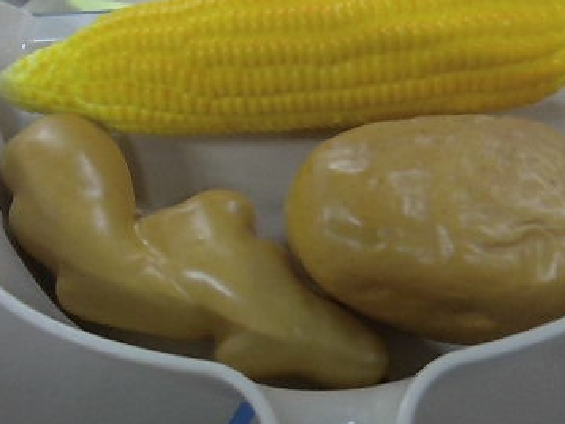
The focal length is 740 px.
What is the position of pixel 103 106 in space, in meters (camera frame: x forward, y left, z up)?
(0.203, 0.048, 0.028)

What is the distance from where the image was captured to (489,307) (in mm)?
164

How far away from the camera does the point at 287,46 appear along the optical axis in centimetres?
19.2

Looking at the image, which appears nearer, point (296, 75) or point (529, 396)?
point (296, 75)

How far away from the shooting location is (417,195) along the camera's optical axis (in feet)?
0.548

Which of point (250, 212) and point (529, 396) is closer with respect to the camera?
point (250, 212)

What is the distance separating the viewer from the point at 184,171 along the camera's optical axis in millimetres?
215

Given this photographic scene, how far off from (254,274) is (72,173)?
54 millimetres

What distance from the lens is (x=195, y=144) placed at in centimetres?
21.3

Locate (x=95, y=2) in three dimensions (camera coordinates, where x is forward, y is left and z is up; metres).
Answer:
(0.630, 0.155, 0.174)

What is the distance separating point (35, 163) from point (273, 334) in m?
0.076

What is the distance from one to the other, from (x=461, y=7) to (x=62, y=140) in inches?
4.20

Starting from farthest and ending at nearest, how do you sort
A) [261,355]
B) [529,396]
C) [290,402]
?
[529,396], [261,355], [290,402]

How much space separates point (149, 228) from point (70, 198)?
0.021 m

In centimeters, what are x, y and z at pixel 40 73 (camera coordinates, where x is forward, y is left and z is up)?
(20.4, 6.6, 3.7)

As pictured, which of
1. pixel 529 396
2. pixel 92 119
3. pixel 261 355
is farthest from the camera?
pixel 529 396

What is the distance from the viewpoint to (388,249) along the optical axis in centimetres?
16.7

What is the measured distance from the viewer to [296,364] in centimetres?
17.5

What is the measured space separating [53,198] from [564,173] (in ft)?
0.408

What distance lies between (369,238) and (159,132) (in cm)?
7.2

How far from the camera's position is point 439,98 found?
193mm

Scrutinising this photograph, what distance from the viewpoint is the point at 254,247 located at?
0.184m

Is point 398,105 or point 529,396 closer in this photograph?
point 398,105
